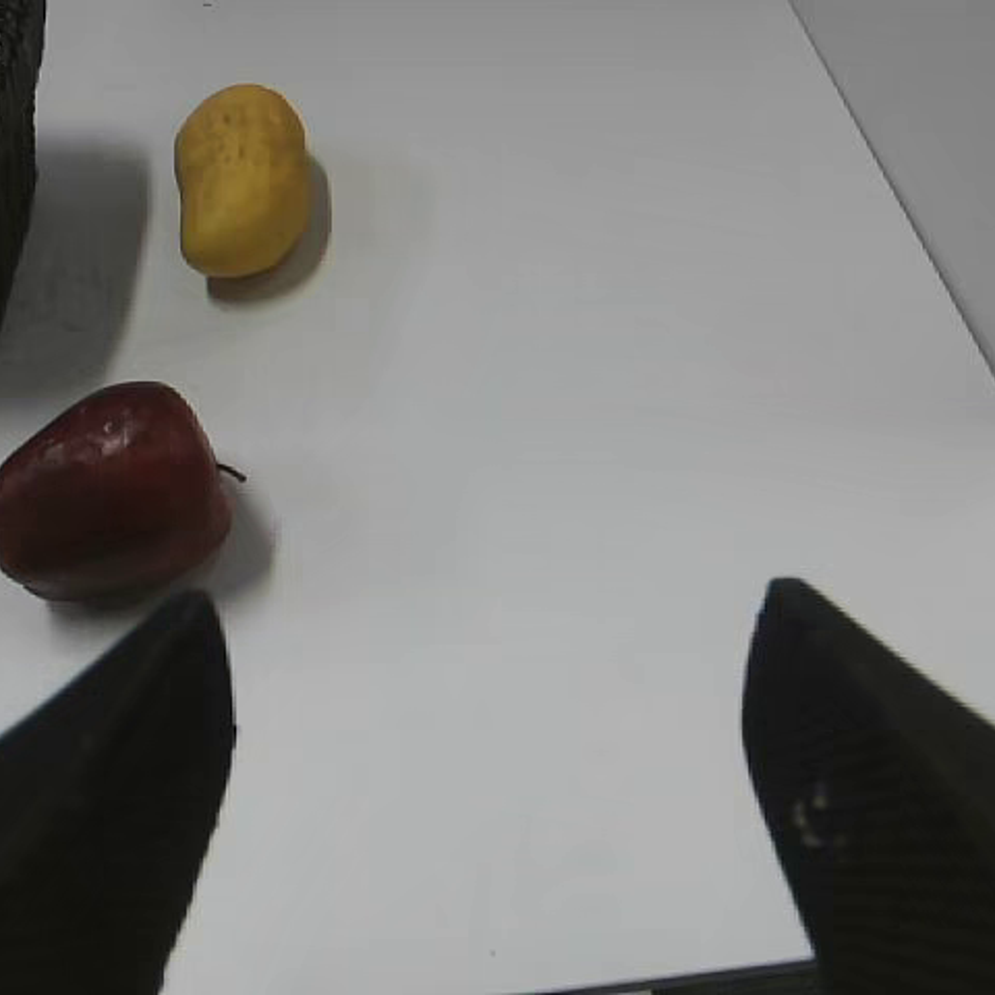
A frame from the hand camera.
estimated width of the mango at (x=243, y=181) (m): 0.060
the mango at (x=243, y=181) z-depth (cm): 44.7
